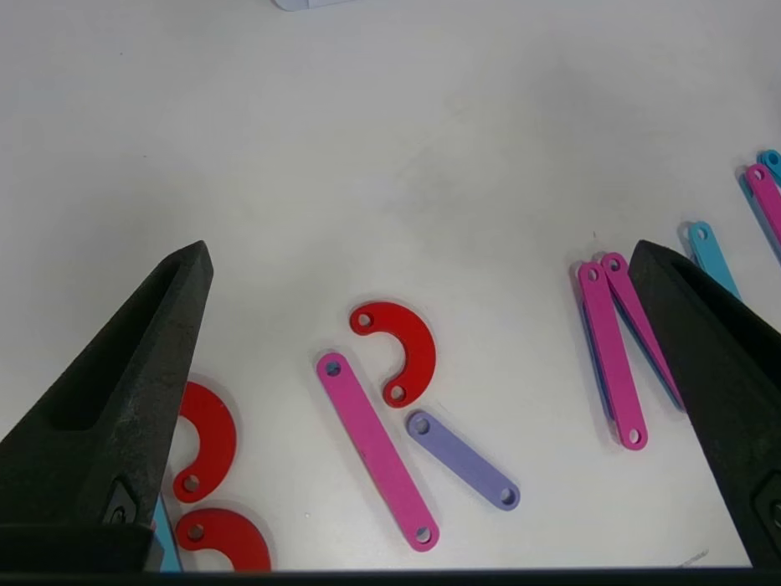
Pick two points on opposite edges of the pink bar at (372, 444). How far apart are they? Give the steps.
True span ≈ 13.2 cm
Opposite edges: (324, 355), (430, 549)
Span in pixels = √((430 - 324)² + (549 - 355)²) = 221 px
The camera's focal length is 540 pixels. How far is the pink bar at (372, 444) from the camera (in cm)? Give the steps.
Depth = focal length × true span / span in pixels = 540 × 13.2 / 221 = 32.3 cm
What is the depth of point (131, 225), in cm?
33.6
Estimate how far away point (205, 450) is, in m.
0.309
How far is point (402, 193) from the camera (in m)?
0.375
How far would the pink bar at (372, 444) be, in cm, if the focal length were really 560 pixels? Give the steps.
Depth = focal length × true span / span in pixels = 560 × 13.2 / 221 = 33.4 cm
